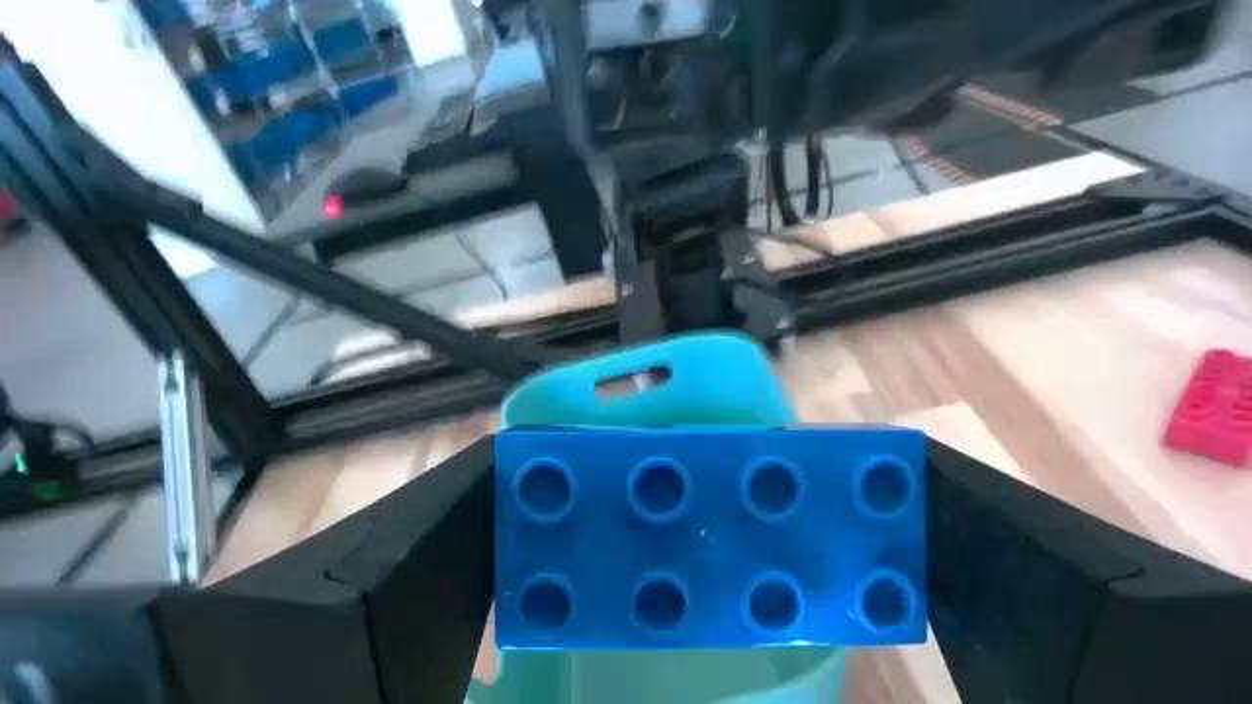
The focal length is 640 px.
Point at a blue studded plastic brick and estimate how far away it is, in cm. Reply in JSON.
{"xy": [711, 536], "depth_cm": 8.8}
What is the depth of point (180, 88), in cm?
339.2
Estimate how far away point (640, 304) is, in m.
0.499
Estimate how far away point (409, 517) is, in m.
0.073
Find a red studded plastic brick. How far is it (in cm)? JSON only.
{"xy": [1209, 419], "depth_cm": 30.6}
